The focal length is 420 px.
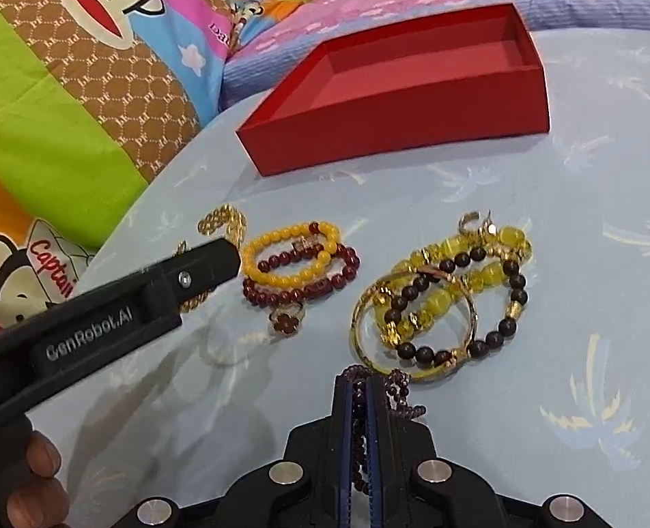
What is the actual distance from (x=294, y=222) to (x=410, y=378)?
154 mm

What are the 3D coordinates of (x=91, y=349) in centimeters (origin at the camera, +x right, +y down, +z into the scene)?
(-6.3, 2.2, 9.9)

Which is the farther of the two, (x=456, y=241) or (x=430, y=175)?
(x=430, y=175)

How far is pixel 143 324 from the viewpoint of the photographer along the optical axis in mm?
113

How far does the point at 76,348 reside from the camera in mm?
96

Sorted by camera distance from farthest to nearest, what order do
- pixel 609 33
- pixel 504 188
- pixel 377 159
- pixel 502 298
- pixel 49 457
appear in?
pixel 609 33
pixel 377 159
pixel 504 188
pixel 502 298
pixel 49 457

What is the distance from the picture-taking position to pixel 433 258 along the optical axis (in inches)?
8.32

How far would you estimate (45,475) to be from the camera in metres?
0.11

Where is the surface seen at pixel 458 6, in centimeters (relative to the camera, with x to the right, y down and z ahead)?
(17.2, -35.2, 47.6)

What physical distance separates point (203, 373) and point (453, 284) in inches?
5.65

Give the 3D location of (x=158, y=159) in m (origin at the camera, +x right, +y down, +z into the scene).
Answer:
(-0.218, -0.137, 0.510)

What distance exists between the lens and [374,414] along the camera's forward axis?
99mm

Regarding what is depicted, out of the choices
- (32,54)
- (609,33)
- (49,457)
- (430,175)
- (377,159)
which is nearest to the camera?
(49,457)

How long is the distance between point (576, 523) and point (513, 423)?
92mm

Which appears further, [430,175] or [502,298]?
[430,175]

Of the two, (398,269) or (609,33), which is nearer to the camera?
(398,269)

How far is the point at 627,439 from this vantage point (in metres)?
0.11

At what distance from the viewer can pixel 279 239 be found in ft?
0.93

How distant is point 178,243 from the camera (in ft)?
1.13

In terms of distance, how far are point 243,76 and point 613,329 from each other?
2.090 feet

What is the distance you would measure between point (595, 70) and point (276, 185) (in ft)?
1.00

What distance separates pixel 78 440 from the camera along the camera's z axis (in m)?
0.23

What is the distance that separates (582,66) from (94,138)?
1.740ft
